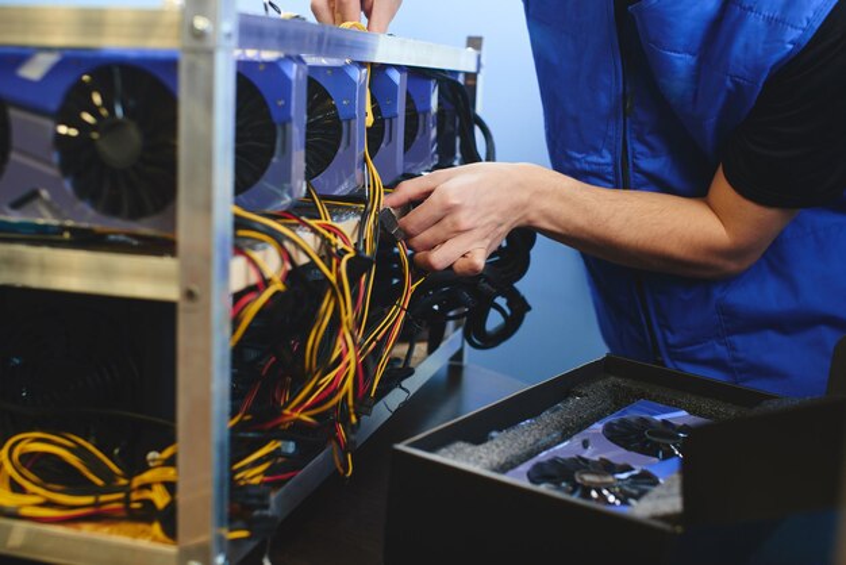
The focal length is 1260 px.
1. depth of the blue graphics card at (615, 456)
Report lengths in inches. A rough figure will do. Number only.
46
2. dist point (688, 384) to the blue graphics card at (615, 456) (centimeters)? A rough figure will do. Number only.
20
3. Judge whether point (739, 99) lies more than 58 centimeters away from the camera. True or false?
True.
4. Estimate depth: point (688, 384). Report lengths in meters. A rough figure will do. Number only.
1.33
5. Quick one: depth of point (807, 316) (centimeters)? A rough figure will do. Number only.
152
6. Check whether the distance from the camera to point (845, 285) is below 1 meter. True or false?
False.
